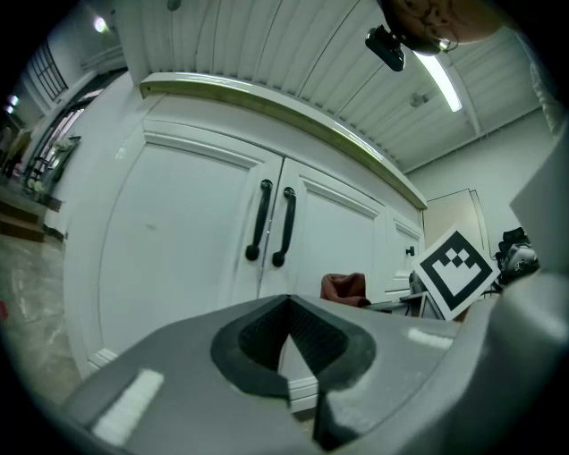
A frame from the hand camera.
Estimate the camera's range to the spot at pixel (185, 158). Roughly is fine. Use a full sentence.
=> The spot at pixel (185, 158) sits 17 centimetres from the camera.
If you stretched a string from the spot at pixel (260, 272) straight to the spot at pixel (382, 209), how long would it be? Roughly is fine. Use a full sentence.
=> The estimated distance from the spot at pixel (382, 209) to the spot at pixel (260, 272) is 33 centimetres.
Estimate the camera's range to the spot at pixel (344, 268). Roughly is fine. Use a full sentence.
=> The spot at pixel (344, 268) sits 23 centimetres from the camera.
